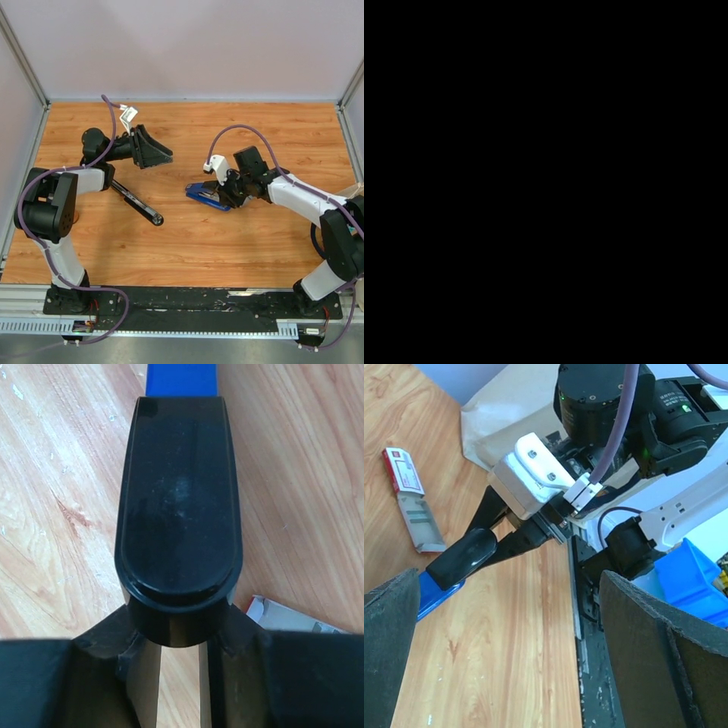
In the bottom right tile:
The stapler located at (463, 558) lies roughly 0.15 metres from the fingertips.
